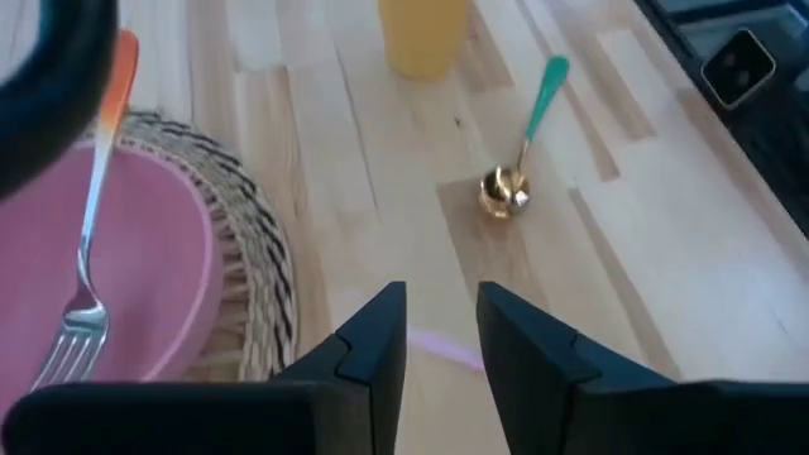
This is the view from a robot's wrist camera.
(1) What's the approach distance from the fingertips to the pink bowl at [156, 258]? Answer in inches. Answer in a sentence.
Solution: Along the tool axis, the pink bowl at [156, 258] sits beyond the tool tip by 5.2 inches.
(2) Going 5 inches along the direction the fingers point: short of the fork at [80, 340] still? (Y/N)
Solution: N
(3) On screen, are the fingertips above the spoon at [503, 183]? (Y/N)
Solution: N.
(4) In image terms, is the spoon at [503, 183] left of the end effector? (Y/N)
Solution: N
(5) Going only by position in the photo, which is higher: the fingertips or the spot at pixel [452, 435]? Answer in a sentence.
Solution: The fingertips are higher in the photo.
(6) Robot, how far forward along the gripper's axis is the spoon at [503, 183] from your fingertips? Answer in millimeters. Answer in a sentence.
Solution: In the gripper's forward direction, the gap from the tips to the spoon at [503, 183] measures 179 millimeters.
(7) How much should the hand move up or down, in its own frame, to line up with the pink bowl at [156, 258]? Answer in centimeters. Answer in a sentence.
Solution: In the end effector's frame, the vertical correction needed to align with the pink bowl at [156, 258] is 4.6 centimeters down.
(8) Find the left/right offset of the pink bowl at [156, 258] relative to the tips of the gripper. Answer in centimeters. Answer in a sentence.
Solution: To be in line with the pink bowl at [156, 258], the fingertips should slide 16.6 centimeters left.
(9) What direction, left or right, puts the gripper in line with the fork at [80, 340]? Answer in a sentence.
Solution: To line up with the fork at [80, 340], the gripper must shift left.
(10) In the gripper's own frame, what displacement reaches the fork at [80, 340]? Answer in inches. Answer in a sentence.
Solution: The TCP reaches the fork at [80, 340] after a tool-frame translation of 7.1 inches left, 2.7 inches down and 3.2 inches forward.
